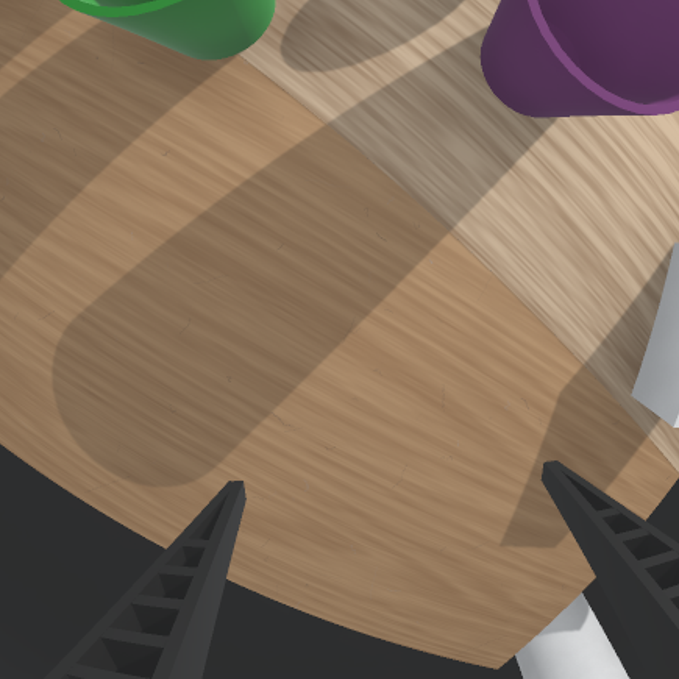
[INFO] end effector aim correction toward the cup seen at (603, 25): 3.5 inches to the right; 5.9 inches up
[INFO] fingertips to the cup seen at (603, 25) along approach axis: 2.5 inches
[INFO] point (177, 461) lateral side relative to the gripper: left
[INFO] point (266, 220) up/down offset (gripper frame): 2.6 inches up
